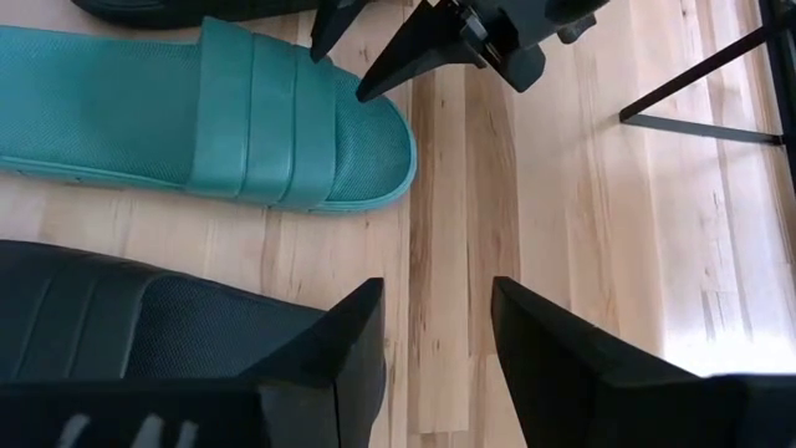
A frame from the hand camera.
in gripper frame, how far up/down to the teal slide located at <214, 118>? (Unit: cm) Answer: up by 3.5 cm
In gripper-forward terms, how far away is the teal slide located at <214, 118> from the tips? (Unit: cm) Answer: ~11.2 cm
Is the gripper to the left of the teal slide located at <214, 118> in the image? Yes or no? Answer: no
